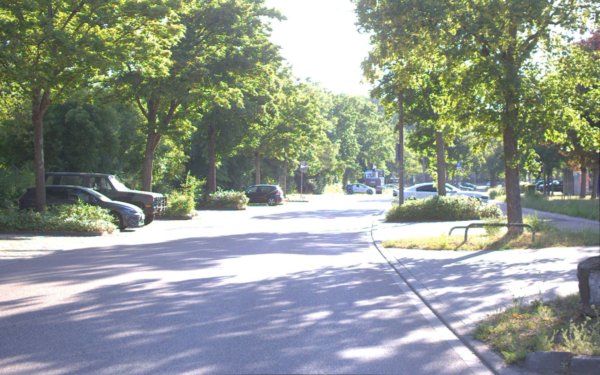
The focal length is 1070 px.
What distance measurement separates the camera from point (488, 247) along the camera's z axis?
74.1 feet

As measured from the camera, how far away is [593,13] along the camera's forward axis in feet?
68.9

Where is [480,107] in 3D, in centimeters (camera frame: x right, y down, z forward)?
(406, -167, 2380)

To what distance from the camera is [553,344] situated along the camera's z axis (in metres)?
8.67

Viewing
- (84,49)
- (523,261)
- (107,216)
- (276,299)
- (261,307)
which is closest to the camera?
(261,307)

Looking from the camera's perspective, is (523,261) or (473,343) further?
(523,261)

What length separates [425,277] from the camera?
16.2 meters

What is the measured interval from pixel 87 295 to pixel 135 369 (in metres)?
5.45

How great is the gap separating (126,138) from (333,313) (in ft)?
147

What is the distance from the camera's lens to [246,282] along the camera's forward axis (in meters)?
15.3

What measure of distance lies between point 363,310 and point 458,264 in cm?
649

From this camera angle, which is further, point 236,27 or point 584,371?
point 236,27

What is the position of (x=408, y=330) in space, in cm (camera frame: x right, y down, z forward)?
(111, 146, 1075)

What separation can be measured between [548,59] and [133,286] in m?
12.1

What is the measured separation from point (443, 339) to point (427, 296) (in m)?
3.83

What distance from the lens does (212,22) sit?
143 ft

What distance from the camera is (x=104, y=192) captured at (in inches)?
1409

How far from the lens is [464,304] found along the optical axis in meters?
12.8

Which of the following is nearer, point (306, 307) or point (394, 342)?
point (394, 342)

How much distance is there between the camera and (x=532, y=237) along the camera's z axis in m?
23.5

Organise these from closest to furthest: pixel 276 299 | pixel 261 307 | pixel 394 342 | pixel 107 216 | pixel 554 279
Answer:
pixel 394 342
pixel 261 307
pixel 276 299
pixel 554 279
pixel 107 216

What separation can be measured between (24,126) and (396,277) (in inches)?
1408

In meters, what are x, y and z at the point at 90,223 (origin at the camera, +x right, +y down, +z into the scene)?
(-6.21, 1.18, 32.04)
